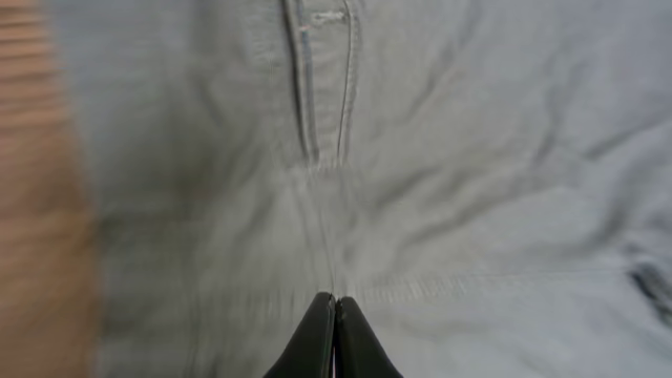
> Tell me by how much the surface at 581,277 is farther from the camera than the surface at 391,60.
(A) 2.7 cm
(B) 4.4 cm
(B) 4.4 cm
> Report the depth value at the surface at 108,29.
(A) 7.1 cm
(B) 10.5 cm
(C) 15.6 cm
(C) 15.6 cm
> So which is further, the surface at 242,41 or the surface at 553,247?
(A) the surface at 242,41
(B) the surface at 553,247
(B) the surface at 553,247
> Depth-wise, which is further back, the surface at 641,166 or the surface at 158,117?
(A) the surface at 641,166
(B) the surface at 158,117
(A) the surface at 641,166
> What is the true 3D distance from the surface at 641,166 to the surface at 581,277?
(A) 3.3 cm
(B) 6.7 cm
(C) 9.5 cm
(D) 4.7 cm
(C) 9.5 cm
